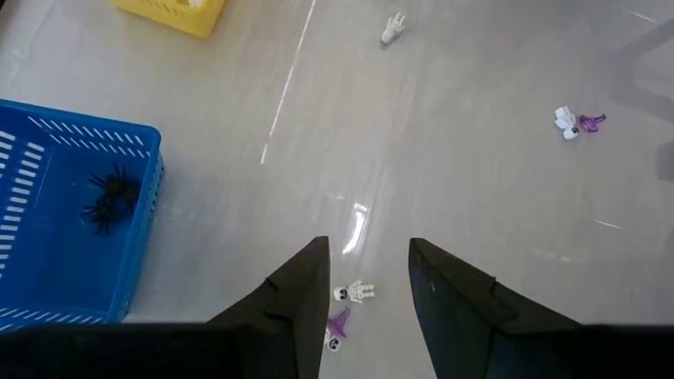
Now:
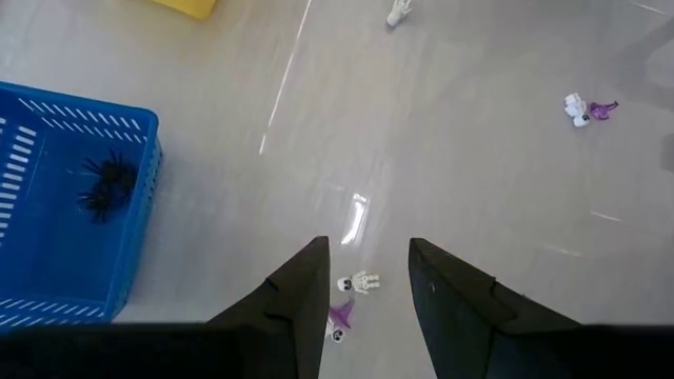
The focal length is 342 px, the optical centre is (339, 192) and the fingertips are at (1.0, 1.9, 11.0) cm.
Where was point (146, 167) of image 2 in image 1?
[149, 181]
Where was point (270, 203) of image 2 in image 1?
[269, 214]
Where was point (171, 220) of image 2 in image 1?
[172, 233]
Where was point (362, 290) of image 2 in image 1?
[357, 300]
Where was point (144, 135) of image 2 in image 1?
[147, 150]
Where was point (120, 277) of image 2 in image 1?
[122, 288]
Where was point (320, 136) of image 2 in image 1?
[320, 147]
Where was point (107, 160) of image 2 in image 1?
[112, 174]
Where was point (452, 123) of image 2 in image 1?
[448, 134]
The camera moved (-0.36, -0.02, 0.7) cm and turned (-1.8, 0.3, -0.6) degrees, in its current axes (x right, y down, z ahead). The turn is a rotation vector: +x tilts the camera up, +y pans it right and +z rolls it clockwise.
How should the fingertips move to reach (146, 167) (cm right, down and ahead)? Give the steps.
In image 1: (149, 181)
Lens distortion: small
Corrected for the turn = (149, 181) rotated by (1.8, -0.3, 0.6) degrees = (147, 168)
Disparity in x = 147 - 146 = 1 px, too small to triangulate
Depth by eye ≈ 22.5 cm
Right of the camera = (x - centre x) * depth / focal length = (146 - 339) * 22.5 / 342 = -12.7 cm
Down from the camera = (y - centre y) * depth / focal length = (167 - 192) * 22.5 / 342 = -1.6 cm
Offset = (right, down, depth) - fingertips = (-12.7, -1.6, 22.5) - (1.0, 1.9, 11.0) = (-13.7, -3.5, 11.5) cm
Would closing now pinch that exact spot? no
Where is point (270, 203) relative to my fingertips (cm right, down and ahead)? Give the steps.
In image 1: (269, 214)
Lens distortion: small
Corrected for the turn = (269, 214) rotated by (1.8, -0.3, 0.6) degrees = (267, 203)
Disparity in x = 267 - 270 = -3 px, too small to triangulate
Depth by eye ≈ 28.8 cm
Right of the camera = (x - centre x) * depth / focal length = (270 - 339) * 28.8 / 342 = -5.8 cm
Down from the camera = (y - centre y) * depth / focal length = (203 - 192) * 28.8 / 342 = 0.9 cm
Offset = (right, down, depth) - fingertips = (-5.8, 0.9, 28.8) - (1.0, 1.9, 11.0) = (-6.8, -1.0, 17.8) cm
Would closing now pinch that exact spot? no
